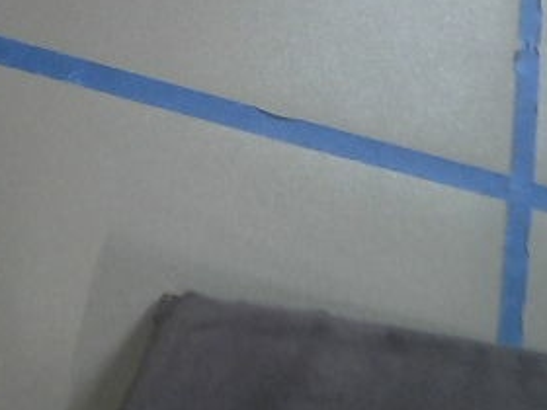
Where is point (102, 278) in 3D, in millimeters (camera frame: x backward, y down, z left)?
(-288, 24, 55)

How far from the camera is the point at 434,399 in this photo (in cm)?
31.1

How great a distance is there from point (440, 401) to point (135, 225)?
0.389ft

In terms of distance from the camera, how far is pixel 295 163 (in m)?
0.320

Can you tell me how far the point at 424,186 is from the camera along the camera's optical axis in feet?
1.094

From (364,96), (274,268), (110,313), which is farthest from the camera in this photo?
(364,96)

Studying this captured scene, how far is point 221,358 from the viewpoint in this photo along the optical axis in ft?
0.959

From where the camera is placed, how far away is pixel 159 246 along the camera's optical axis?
29.7cm

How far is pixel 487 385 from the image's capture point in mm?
318

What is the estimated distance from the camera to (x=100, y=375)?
27.9 cm

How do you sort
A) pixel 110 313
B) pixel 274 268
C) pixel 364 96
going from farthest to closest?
pixel 364 96 → pixel 274 268 → pixel 110 313

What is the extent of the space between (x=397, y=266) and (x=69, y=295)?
0.114 metres

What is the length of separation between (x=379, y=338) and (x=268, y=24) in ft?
0.391

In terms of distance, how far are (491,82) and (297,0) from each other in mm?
81

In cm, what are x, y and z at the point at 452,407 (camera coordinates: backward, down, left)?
(-31.2, 6.8, -6.0)

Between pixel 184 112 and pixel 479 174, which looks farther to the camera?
pixel 479 174

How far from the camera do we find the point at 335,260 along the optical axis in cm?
31.5

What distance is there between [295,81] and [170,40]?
4.7 cm

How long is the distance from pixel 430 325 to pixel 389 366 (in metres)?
0.022

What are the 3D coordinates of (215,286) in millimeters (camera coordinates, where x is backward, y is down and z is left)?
(-298, 27, 19)

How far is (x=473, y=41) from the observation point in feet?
1.175

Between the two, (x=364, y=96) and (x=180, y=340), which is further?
(x=364, y=96)
